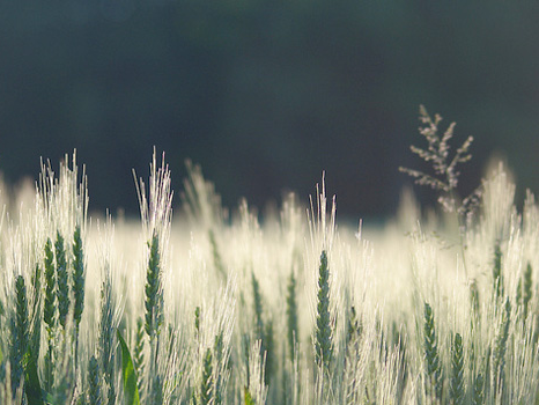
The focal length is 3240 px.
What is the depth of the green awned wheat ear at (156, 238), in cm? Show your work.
Edge pixels: (155, 147), (150, 337)
Real size ≈ 17.2 cm
Size in pixels = √((155 - 150)² + (337 - 147)²) = 190 px
Depth = focal length × real size / size in pixels = 3240 × 17.2 / 190 = 293.3 cm
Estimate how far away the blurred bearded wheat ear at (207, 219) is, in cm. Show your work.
Edge pixels: (198, 164), (218, 276)
Real size ≈ 13.3 cm
Size in pixels = √((218 - 198)² + (276 - 164)²) = 114 px
Depth = focal length × real size / size in pixels = 3240 × 13.3 / 114 = 378.0 cm
